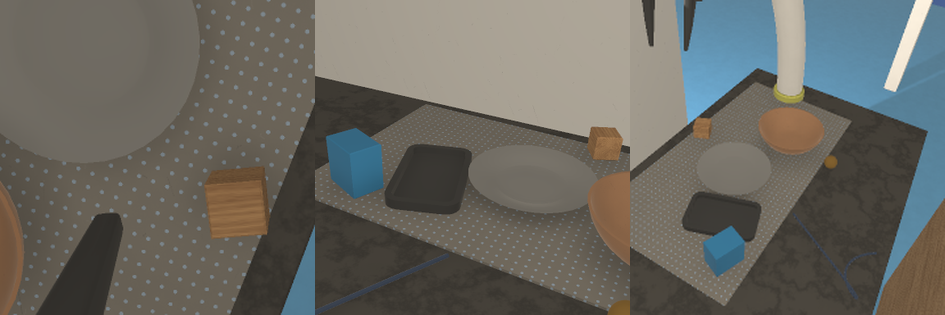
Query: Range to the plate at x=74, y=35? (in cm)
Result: Along the camera's viewing axis, the plate at x=74, y=35 is 40.7 cm out.
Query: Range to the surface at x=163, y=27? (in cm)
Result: Along the camera's viewing axis, the surface at x=163, y=27 is 38.6 cm out.
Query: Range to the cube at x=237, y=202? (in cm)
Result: Along the camera's viewing axis, the cube at x=237, y=202 is 37.6 cm out.
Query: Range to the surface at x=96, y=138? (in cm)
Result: Along the camera's viewing axis, the surface at x=96, y=138 is 41.3 cm out.
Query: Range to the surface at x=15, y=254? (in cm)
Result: Along the camera's viewing axis, the surface at x=15, y=254 is 43.3 cm out.
